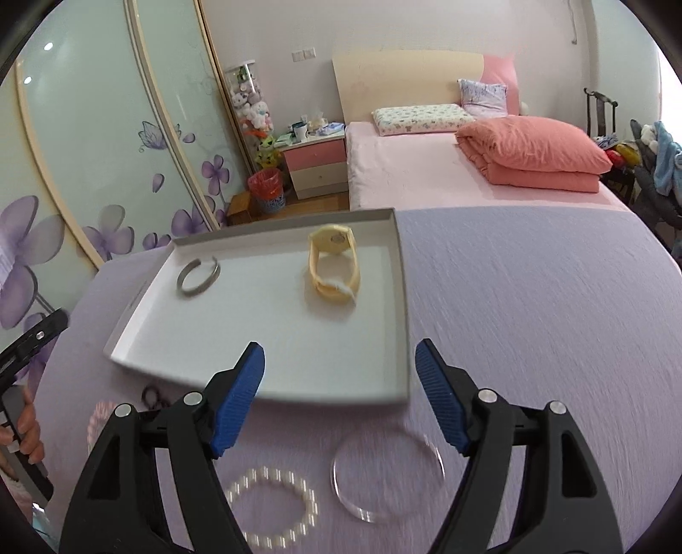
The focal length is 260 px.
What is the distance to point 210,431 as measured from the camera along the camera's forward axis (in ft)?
0.20

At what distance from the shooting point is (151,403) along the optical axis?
189 millimetres

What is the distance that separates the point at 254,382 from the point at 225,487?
132 mm

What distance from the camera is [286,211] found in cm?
188.3

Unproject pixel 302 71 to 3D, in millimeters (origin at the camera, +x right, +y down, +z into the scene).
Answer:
(-292, -1561, 1532)

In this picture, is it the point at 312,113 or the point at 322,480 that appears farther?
the point at 312,113

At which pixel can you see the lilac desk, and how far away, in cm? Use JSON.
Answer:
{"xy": [533, 320], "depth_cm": 18.6}

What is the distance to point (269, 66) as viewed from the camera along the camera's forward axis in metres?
1.48

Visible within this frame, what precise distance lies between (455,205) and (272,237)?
747 millimetres

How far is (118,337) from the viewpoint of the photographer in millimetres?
229

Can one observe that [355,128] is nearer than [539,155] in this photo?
No

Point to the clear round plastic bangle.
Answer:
(388, 473)

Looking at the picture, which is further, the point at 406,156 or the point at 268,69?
the point at 268,69

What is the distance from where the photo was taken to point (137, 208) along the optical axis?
91.6cm

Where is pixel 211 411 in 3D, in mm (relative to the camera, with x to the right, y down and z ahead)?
(-40, 42, 66)

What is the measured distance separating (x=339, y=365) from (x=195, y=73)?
6.705ft

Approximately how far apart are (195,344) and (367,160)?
123.3cm

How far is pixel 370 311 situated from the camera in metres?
0.23

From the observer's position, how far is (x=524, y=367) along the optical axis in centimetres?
16.1
